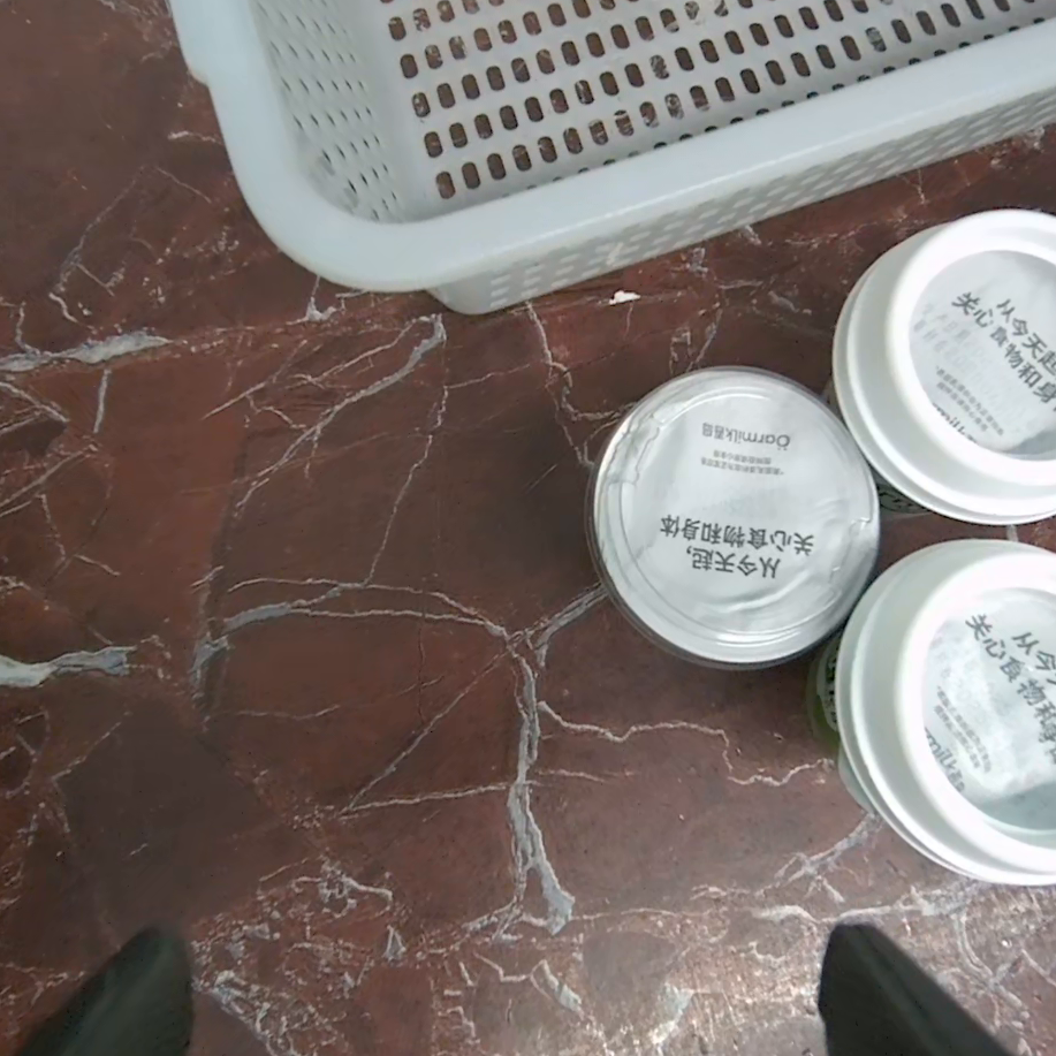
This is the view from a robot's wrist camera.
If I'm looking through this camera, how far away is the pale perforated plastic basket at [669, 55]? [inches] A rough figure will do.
about 11 in
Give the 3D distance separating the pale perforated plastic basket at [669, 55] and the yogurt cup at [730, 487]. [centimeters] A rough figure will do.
about 17 cm
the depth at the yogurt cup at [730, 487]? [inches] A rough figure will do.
about 8 in
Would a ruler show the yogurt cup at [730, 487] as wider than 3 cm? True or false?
true
